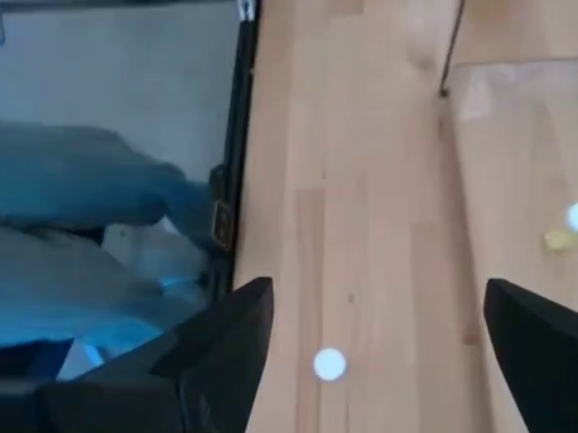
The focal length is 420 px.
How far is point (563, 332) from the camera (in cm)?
7.7
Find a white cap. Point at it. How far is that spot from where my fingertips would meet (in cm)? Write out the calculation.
Where the fingertips would meet: pixel (386, 299), depth ≈ 10.9 cm
White cap: pixel (330, 366), depth ≈ 38.6 cm
Ahead = object depth − fingertip depth = 38.6 − 10.9 = 27.7 cm
Right of the fingertips ≈ -2.6 cm
Down from the fingertips ≈ 11.0 cm
Distance = √(ahead² + right² + down²) = √(27.7² + (-2.6)² + 11.0²) = 29.9 cm
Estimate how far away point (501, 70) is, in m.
0.461
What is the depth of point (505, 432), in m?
0.340
